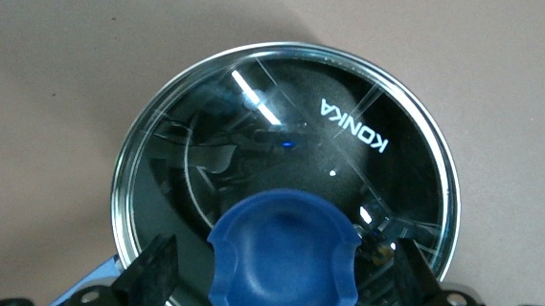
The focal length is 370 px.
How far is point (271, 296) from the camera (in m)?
0.139
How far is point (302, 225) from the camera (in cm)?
13.9
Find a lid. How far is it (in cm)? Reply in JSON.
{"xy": [266, 117], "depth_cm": 23.0}
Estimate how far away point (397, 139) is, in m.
0.214
